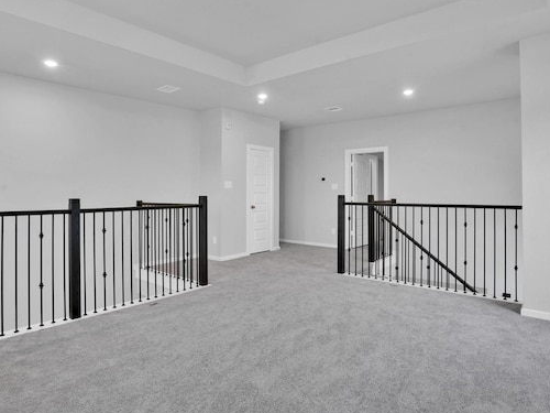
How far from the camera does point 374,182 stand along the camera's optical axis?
363 inches

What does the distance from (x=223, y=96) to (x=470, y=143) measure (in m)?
4.28

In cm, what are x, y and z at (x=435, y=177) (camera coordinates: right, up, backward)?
(292, 53, -671)

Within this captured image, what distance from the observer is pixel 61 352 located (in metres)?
2.59

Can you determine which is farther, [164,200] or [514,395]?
[164,200]

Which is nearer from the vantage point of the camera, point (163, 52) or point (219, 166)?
point (163, 52)

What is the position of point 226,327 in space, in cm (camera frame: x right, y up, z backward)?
(-43, -104, -314)

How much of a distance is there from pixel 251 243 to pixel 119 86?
11.6 ft

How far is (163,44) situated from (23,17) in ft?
4.48

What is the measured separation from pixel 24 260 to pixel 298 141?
5.83 metres

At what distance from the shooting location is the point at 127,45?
12.1 feet

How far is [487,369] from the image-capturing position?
2463 millimetres

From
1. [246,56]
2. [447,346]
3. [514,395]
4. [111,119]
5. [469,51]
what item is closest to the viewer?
[514,395]

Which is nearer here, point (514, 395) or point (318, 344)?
point (514, 395)

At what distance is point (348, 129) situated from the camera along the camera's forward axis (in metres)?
7.67

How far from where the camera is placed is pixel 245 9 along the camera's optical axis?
135 inches

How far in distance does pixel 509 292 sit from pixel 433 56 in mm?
4263

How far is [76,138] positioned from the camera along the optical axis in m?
5.06

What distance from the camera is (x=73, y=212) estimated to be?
3.27m

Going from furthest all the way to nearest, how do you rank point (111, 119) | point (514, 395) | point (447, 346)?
point (111, 119) → point (447, 346) → point (514, 395)

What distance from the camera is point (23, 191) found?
4.57m

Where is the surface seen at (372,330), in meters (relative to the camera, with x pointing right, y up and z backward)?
(0.81, -1.04, -3.10)

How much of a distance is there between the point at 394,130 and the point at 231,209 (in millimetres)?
3527
